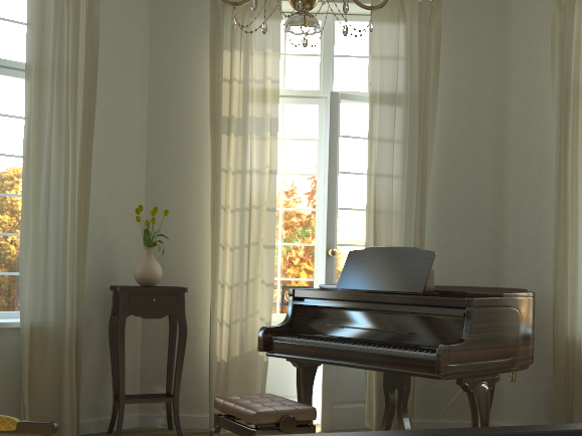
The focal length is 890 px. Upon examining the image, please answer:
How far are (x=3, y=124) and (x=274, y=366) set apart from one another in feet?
9.18

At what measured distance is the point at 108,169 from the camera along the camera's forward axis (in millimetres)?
6951

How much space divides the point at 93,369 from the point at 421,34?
359 cm

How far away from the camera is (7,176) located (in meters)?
6.76

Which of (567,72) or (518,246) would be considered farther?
(518,246)

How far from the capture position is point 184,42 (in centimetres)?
721

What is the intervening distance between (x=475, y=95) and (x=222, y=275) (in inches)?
96.5

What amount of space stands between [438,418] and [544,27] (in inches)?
124

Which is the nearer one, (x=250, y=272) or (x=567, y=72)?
(x=567, y=72)

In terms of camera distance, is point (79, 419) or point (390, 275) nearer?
point (390, 275)

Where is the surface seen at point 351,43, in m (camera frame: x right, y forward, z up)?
(0.50, 7.45, 1.44)

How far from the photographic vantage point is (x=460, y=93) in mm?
7066

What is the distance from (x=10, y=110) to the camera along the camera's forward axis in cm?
679

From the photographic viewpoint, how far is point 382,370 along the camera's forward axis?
4.94 m

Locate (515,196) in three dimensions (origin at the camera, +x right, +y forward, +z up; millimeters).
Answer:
(1755, 6887, 171)

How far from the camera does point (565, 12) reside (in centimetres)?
646

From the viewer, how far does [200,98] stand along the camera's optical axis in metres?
7.18

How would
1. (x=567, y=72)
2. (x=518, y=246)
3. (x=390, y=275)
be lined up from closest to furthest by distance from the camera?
(x=390, y=275), (x=567, y=72), (x=518, y=246)

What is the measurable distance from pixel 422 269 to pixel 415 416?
2.18 metres

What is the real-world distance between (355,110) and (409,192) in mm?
850

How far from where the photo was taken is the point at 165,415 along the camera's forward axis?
7040 mm

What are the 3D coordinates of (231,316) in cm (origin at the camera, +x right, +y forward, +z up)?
(-45, 685, -76)

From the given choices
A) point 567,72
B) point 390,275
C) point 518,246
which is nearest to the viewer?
point 390,275
